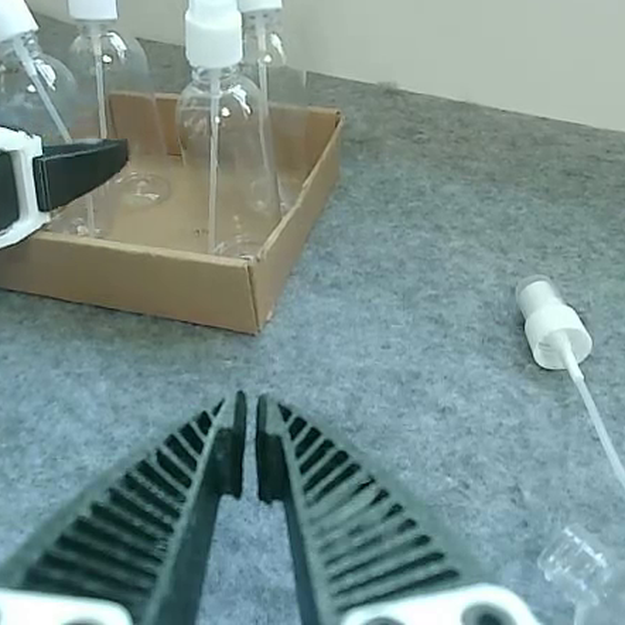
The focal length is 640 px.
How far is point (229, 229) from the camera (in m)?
0.326
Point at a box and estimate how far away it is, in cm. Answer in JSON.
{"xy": [152, 275], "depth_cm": 28.1}
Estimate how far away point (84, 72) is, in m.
0.324
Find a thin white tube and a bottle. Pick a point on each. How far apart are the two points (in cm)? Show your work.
Thin white tube: pixel (569, 359), depth ~ 25.5 cm
Bottle: pixel (224, 115), depth ~ 26.4 cm
Difference across the image ~ 17.1 cm
Depth difference = 26.4 - 25.5 = 0.9 cm
Straight-line distance = sqrt(difference across the image**2 + depth difference**2) = sqrt(17.1**2 + 0.9**2) = 17.1 cm
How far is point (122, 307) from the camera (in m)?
0.303
